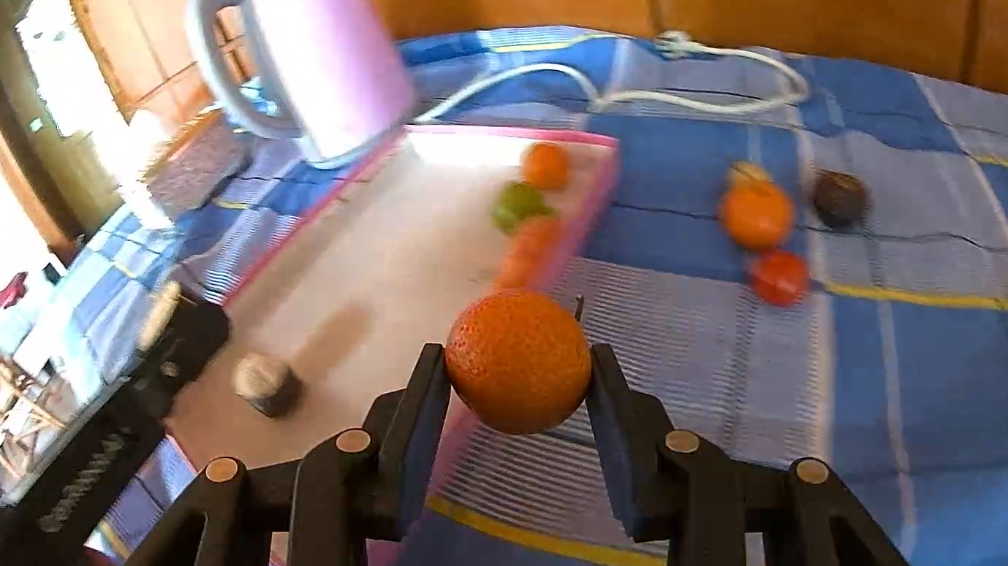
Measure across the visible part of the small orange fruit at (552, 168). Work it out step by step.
Actual span ≈ 3.2 cm
Edges: (523, 158), (570, 174)
Apparent span = √((570 - 523)² + (174 - 158)²) = 50 px
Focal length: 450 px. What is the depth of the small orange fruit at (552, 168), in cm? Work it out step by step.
Depth = focal length · actual span / apparent span = 450 · 3.2 / 50 = 28.8 cm
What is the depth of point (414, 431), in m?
0.082
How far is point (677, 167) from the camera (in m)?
0.293
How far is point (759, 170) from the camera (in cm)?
24.9
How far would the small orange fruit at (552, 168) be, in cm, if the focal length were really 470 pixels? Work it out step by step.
Depth = focal length · actual span / apparent span = 470 · 3.2 / 50 = 30.1 cm
